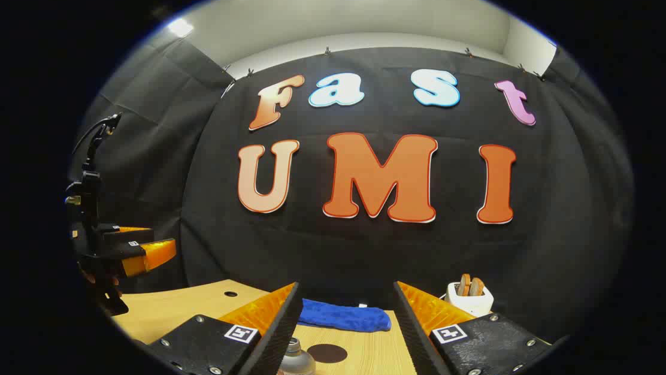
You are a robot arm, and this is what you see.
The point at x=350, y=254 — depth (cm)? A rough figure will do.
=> about 57 cm
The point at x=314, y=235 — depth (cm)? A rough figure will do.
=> about 61 cm
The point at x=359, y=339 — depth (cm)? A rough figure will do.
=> about 38 cm
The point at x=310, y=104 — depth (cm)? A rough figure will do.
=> about 71 cm
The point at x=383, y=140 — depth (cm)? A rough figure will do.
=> about 59 cm
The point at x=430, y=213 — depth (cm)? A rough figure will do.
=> about 51 cm
